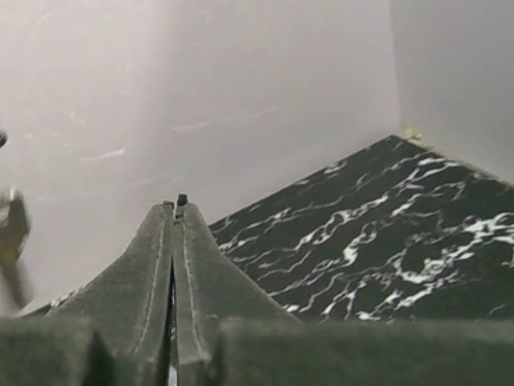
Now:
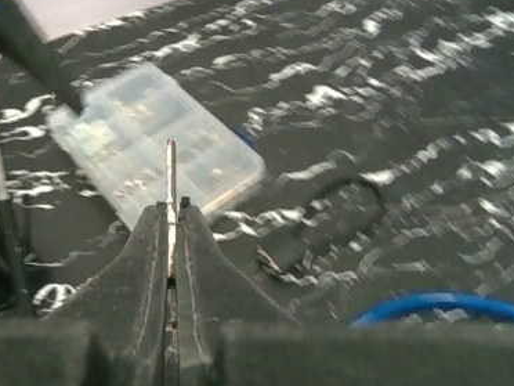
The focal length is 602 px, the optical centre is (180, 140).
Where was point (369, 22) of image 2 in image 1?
[349, 251]
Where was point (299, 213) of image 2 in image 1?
out of view
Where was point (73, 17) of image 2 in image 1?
[49, 286]
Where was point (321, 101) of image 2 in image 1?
hidden
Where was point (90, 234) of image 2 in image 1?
out of view
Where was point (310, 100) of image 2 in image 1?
hidden
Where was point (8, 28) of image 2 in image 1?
moved
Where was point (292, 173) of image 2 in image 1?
out of view
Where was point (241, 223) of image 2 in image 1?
out of view
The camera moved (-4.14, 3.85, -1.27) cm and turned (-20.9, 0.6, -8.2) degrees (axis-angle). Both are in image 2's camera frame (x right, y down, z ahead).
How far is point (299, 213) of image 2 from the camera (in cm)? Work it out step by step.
Match in image 1: out of view, so can't triangulate
Estimated depth: about 56.5 cm
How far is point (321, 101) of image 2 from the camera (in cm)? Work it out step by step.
Match in image 1: hidden, so can't triangulate
Estimated depth: about 66.2 cm
